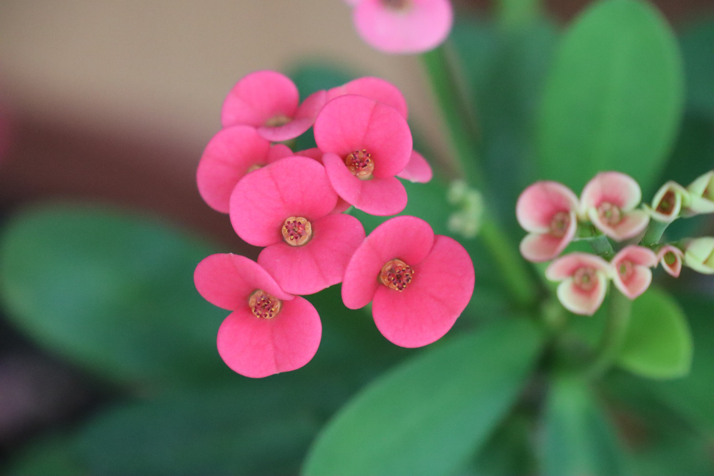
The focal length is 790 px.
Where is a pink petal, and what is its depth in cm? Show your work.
Location: (426, 297)
Endpoints: (388, 339), (468, 253)
Size in the image = sqrt((468 - 388)^2 + (339 - 253)^2) = 117 px
True size: about 1.4 cm
Distance from the camera = focal length * true size / size in the image = 790 * 1.4 / 117 = 9.5 cm
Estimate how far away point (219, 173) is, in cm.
10.6
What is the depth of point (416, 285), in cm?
9.9
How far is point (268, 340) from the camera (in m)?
0.098
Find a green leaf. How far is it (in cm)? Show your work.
Location: (657, 338)
Endpoints: (654, 289), (659, 378)
Size in the image = sqrt((659 - 654)^2 + (378 - 289)^2) = 89 px
True size: about 1.4 cm
Distance from the camera = focal length * true size / size in the image = 790 * 1.4 / 89 = 12.4 cm
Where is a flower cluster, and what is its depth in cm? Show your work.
Location: (321, 223)
Endpoints: (278, 73), (387, 338)
Size in the image = sqrt((387 - 278)^2 + (338 - 73)^2) = 287 px
True size: about 3.5 cm
Distance from the camera = focal length * true size / size in the image = 790 * 3.5 / 287 = 9.6 cm
